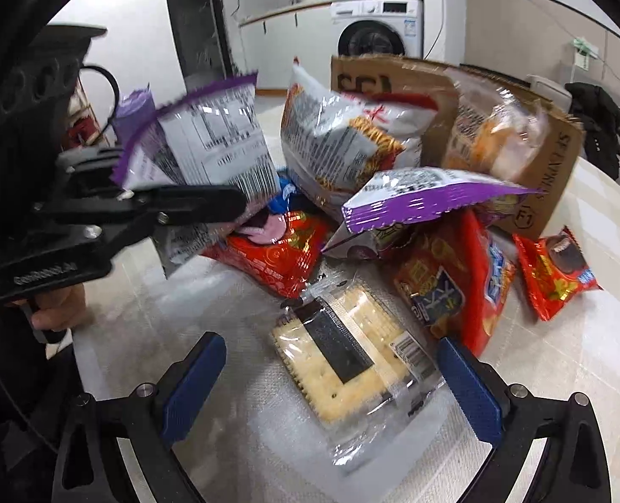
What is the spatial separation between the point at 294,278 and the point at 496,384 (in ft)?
0.393

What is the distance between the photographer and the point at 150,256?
20.2 cm

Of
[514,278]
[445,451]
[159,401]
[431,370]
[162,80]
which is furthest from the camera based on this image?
[162,80]

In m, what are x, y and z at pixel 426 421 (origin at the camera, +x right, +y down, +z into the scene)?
(0.052, 0.076, 0.089)

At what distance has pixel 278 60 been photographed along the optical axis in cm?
208.4

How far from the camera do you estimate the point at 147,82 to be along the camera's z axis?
3.677 ft

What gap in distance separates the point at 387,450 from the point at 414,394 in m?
0.030

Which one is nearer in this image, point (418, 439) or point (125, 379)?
point (418, 439)

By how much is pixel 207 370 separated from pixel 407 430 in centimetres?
8.9

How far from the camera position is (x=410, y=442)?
8.4 centimetres

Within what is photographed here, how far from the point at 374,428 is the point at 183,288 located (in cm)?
15.2

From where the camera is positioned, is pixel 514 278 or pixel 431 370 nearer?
pixel 431 370

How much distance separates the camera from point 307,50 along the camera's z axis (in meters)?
1.773

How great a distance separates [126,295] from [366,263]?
0.191 metres

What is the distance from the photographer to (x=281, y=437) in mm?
97

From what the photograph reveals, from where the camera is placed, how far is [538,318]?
0.350 feet

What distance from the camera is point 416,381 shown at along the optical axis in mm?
104

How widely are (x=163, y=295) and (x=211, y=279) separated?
42mm

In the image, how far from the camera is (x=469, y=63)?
1383 millimetres

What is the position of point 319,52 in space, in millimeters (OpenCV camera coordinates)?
(51, -1690, 1718)

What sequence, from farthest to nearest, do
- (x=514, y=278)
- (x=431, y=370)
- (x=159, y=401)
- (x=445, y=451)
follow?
(x=514, y=278) > (x=431, y=370) > (x=445, y=451) > (x=159, y=401)

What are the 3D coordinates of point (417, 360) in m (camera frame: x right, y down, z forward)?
(0.052, 0.053, 0.111)
